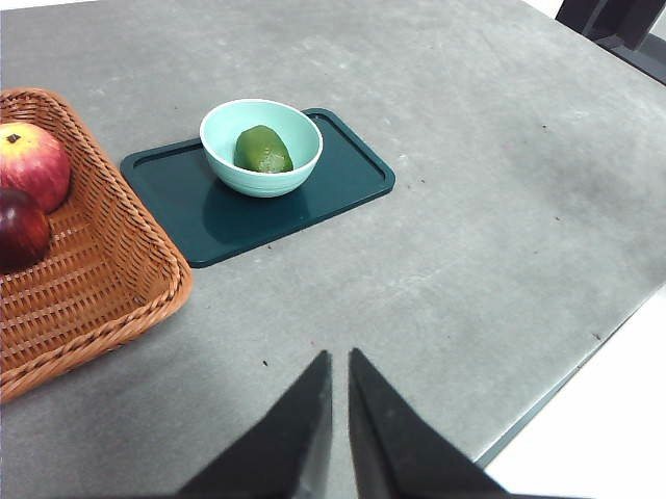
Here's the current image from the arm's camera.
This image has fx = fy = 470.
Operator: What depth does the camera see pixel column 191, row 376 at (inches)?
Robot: 14.3
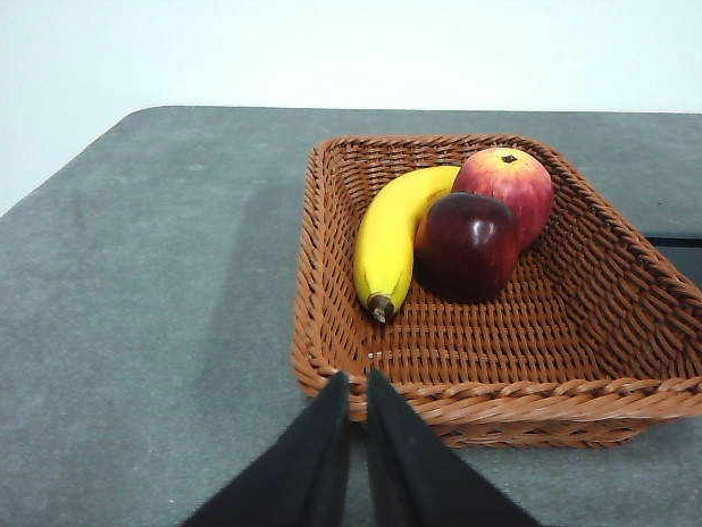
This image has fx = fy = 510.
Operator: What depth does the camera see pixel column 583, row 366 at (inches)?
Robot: 11.1
